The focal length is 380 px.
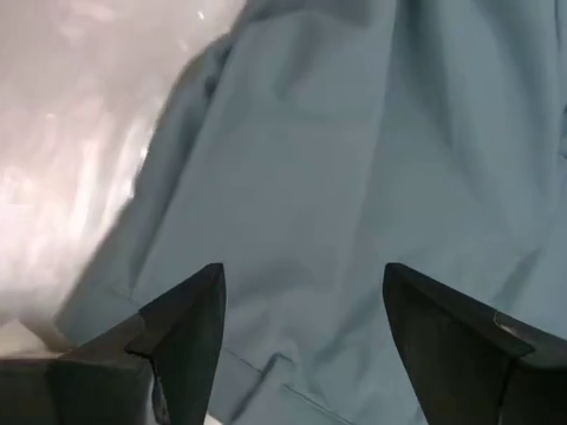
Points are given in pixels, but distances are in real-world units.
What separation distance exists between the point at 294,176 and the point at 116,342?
0.179m

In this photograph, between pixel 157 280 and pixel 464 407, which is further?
pixel 157 280

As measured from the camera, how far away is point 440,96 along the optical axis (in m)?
0.241

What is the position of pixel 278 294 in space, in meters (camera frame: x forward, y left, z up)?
(0.235, 0.004, -0.051)

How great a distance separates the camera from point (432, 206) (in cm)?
25.1

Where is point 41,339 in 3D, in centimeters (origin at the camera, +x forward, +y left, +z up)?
(19.9, 13.1, -6.9)

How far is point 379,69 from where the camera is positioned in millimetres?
222

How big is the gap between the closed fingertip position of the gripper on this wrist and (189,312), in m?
0.043

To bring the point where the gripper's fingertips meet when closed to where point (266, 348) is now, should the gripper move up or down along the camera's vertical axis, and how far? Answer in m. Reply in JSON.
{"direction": "down", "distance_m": 0.064}

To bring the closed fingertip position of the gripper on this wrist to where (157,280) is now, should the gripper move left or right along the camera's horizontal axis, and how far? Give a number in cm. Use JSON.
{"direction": "left", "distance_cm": 7.8}

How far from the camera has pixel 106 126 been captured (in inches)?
8.24

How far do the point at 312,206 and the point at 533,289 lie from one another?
6.70 inches

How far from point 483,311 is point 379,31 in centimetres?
18.6

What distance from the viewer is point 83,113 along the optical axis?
0.206m

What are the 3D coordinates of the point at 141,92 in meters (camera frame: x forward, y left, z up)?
(0.214, 0.081, 0.068)

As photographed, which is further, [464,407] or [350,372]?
[350,372]

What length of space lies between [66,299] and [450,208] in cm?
23.7

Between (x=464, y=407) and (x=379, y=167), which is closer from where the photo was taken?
(x=464, y=407)

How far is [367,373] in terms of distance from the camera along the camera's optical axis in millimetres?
251

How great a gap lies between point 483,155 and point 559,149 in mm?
75

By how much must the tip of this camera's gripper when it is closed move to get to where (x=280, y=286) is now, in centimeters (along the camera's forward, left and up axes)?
(12.6, 0.8, -2.5)

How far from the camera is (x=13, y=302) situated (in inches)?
7.81

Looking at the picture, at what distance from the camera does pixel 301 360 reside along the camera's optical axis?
240mm

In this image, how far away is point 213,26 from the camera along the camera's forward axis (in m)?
0.223

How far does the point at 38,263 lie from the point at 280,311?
140 mm
